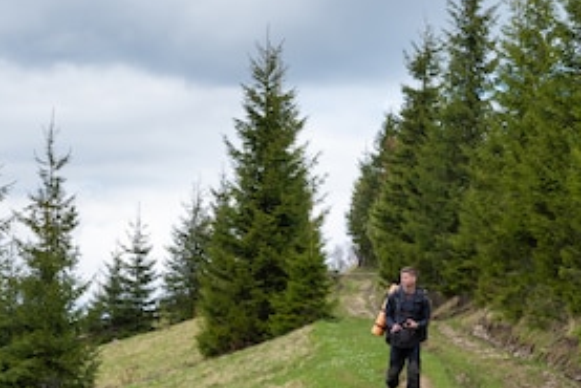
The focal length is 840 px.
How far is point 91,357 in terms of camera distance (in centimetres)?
5206

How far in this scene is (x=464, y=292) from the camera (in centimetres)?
5643

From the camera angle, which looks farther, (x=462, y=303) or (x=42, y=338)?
(x=462, y=303)

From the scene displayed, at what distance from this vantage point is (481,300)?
51042mm

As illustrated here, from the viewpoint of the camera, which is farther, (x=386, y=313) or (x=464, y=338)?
(x=464, y=338)

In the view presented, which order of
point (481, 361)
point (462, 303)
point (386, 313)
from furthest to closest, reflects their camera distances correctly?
point (462, 303) > point (481, 361) > point (386, 313)

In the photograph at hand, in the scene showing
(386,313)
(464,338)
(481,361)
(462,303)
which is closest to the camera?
(386,313)

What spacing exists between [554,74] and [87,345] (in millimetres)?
31074

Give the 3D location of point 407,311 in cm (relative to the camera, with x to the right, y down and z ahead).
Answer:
(283, 282, 1997)

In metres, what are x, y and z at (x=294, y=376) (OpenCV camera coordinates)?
(0.19, 6.01, 28.03)

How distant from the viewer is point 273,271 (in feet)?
150

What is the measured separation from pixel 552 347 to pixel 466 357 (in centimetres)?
397

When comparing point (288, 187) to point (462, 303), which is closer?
point (288, 187)

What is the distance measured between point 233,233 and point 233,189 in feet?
7.83

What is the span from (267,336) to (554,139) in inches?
713

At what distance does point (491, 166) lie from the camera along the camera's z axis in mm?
49495

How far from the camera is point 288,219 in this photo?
45.9 meters

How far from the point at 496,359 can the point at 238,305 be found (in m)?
15.4

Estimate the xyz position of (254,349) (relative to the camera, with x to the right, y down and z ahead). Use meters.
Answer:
(-1.50, 6.88, 37.96)

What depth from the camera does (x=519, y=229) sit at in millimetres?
40312

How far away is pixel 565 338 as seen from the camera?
116 ft

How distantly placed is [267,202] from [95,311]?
15.3 metres

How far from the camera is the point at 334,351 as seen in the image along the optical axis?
30.5m
